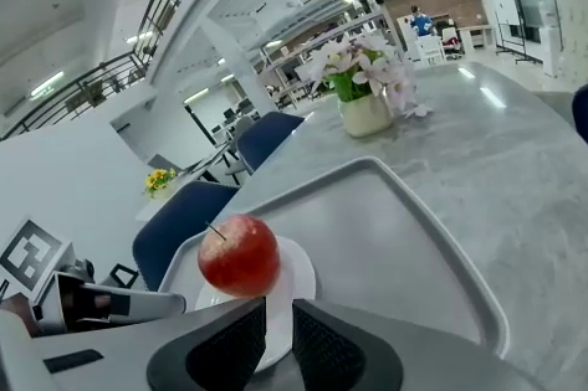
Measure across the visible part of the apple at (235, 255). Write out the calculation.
Actual size ≈ 7.2 cm
Opposite edges: (198, 255), (279, 255)
Size in the image = 279 - 198 = 81 px
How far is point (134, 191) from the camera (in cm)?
203.2
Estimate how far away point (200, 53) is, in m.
3.35
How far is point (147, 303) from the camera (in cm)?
13.9
